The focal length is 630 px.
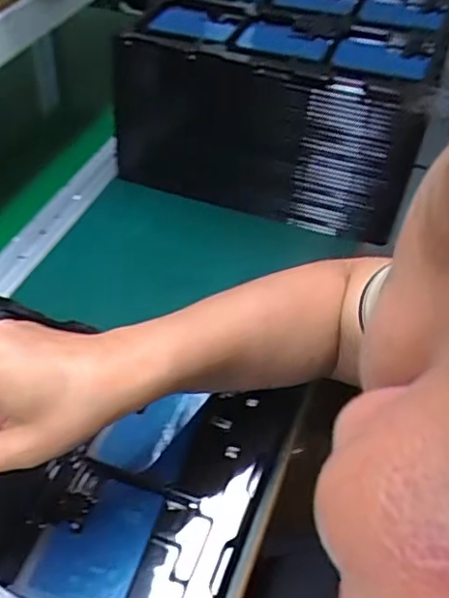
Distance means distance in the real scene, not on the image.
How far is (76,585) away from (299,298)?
234mm

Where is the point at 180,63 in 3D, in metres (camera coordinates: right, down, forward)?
(-0.044, -0.233, 0.629)

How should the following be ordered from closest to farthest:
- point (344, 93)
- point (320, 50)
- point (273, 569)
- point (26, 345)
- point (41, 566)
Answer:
point (26, 345) < point (41, 566) < point (273, 569) < point (344, 93) < point (320, 50)

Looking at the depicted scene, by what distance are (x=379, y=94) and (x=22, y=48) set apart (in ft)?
1.09

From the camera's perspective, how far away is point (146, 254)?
2.289 feet

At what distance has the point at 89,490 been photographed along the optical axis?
431 millimetres

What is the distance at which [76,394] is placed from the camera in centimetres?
32.9

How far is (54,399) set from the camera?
0.32 metres

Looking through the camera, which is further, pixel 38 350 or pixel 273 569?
pixel 273 569

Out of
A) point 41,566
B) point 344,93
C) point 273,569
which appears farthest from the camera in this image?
point 344,93

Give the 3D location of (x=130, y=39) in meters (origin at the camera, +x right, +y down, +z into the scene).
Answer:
(-0.095, -0.260, 0.635)

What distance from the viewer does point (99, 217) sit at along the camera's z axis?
692 millimetres

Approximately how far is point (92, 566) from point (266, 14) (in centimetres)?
60.0

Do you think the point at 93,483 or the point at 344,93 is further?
the point at 344,93

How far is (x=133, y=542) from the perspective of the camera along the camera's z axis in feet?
1.34

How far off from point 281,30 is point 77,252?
32.1cm

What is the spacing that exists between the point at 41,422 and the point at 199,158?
17.61 inches

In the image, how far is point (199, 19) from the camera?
0.68 metres

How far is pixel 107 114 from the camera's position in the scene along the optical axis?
0.77 m

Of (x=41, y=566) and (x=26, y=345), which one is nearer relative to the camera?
(x=26, y=345)

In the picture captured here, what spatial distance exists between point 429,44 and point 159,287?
0.38 metres

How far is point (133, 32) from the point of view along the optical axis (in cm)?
64.0

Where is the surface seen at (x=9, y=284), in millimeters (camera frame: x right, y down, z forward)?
(-214, -15, 622)
